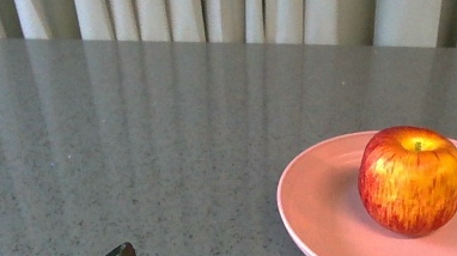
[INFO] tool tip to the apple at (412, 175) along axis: 17.5 cm.
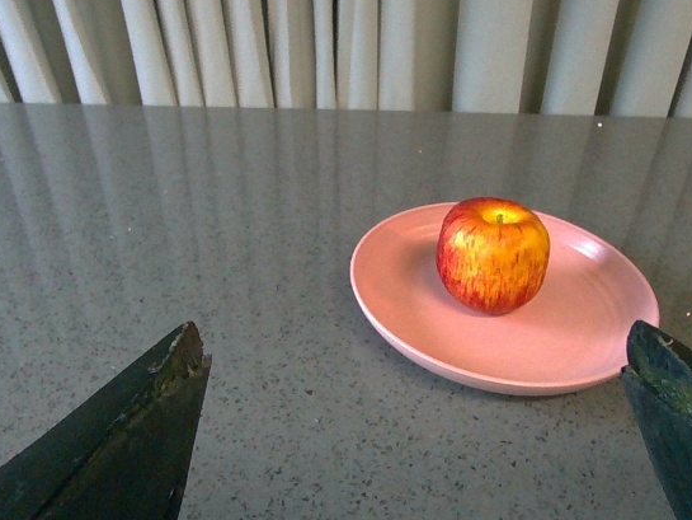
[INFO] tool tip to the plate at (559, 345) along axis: 15.4 cm.
